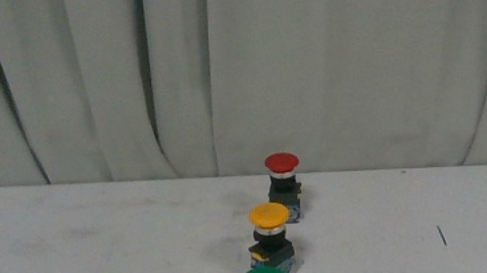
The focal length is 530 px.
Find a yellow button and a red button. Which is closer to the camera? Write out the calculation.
Yellow button: at (268, 215), depth ≈ 48.9 cm
Red button: at (283, 162), depth ≈ 58.4 cm
Compare the depths: 48.9 < 58.4
Closer to the camera: yellow button
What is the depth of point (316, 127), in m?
0.669
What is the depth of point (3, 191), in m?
0.701
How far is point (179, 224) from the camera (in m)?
0.619
